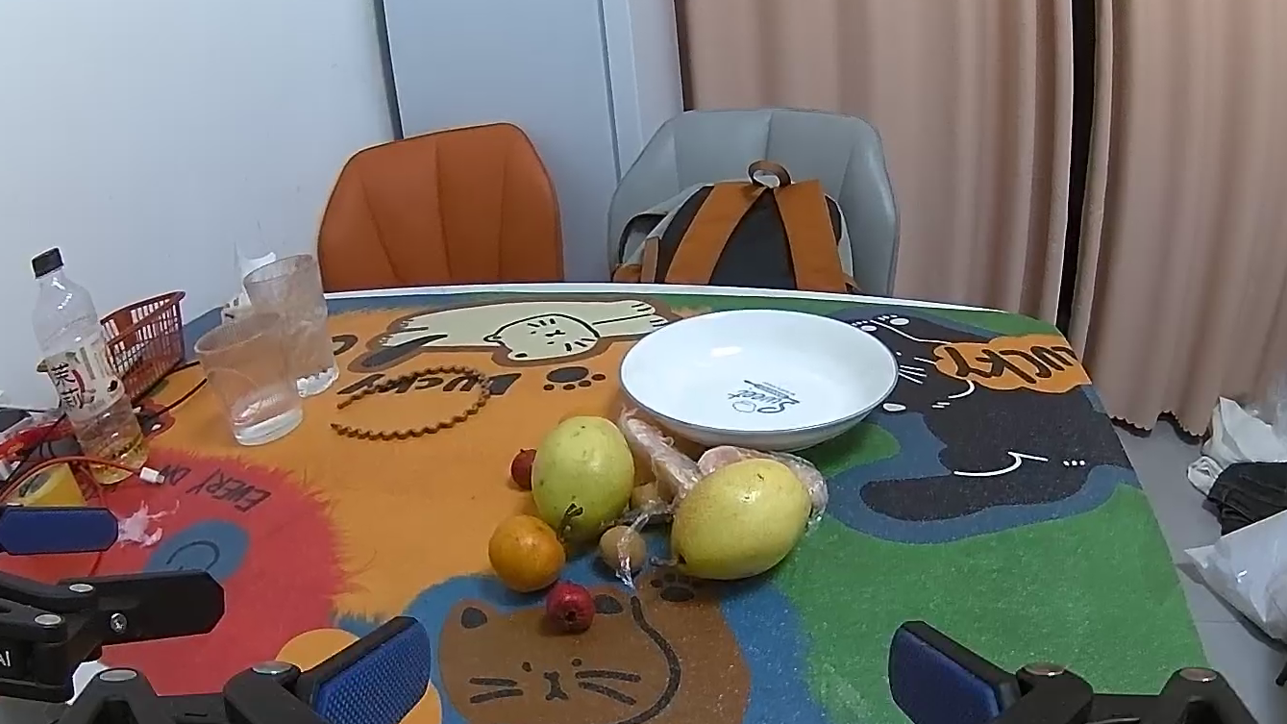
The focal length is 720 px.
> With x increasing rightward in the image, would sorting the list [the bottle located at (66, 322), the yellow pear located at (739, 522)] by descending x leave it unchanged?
no
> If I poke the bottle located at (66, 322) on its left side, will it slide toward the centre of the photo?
yes
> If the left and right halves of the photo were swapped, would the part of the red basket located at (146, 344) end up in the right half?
yes
